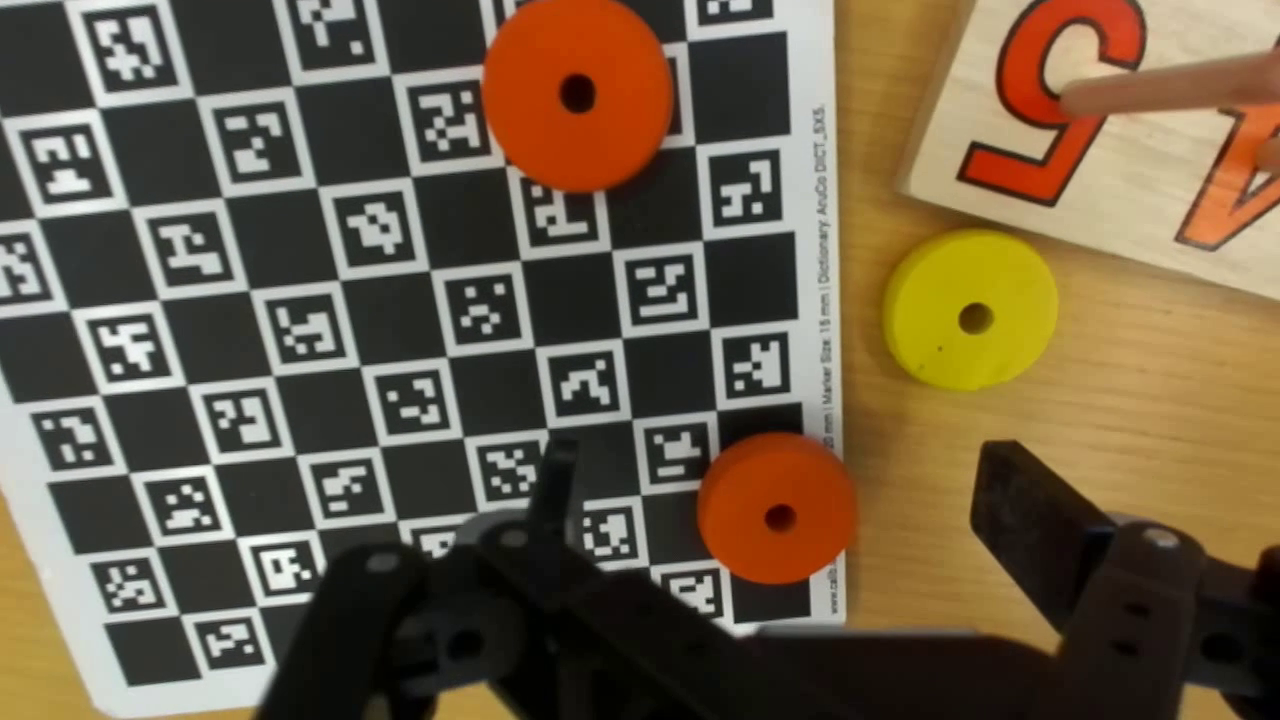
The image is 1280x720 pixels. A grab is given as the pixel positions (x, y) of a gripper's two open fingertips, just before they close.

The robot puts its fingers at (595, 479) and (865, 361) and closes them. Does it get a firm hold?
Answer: No

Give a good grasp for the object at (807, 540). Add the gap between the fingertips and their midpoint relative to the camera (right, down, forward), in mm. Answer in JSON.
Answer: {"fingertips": [[657, 541], [889, 455]], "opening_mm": 59, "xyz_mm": [31, 32, 176]}

